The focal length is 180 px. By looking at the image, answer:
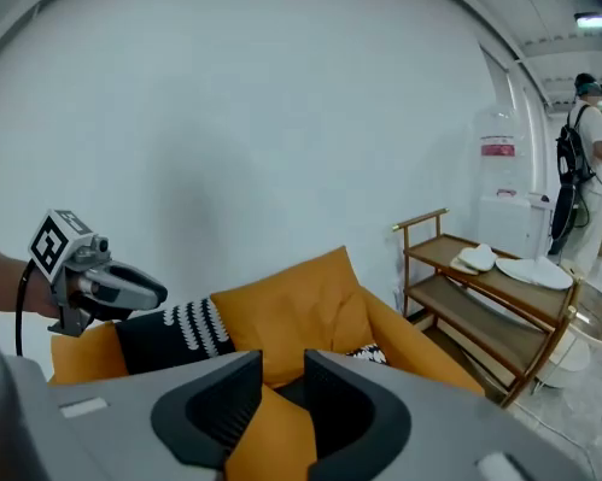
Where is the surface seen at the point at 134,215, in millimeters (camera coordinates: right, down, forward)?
(-615, -116, 521)

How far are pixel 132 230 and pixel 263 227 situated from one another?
51.9 centimetres

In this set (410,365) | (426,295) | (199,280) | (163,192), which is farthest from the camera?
(426,295)

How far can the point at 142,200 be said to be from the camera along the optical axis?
20.64 inches

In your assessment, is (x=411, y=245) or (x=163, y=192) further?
(x=411, y=245)

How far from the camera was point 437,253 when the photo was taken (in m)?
0.67

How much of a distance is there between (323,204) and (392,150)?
1.389 feet

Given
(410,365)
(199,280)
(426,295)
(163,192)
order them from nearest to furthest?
(410,365) < (163,192) < (199,280) < (426,295)

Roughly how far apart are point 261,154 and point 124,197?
0.54m

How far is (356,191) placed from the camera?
2.454 ft

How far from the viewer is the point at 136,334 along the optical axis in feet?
1.72

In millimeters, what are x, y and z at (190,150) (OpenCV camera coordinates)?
(-378, -329, 544)

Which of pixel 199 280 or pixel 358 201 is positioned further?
pixel 358 201

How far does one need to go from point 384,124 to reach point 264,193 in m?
0.61

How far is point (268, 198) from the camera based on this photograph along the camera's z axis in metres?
0.66

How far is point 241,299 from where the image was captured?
55.8cm

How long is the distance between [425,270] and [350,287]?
57.4 centimetres

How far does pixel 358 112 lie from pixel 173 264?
38.12 inches

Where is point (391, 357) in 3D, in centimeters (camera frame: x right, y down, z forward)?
(30.7, 37.3, 48.9)

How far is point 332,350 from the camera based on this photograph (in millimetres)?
567

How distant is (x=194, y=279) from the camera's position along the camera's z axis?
63.4 centimetres

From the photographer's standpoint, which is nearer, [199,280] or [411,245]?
[199,280]

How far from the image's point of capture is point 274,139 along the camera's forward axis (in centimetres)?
61.8
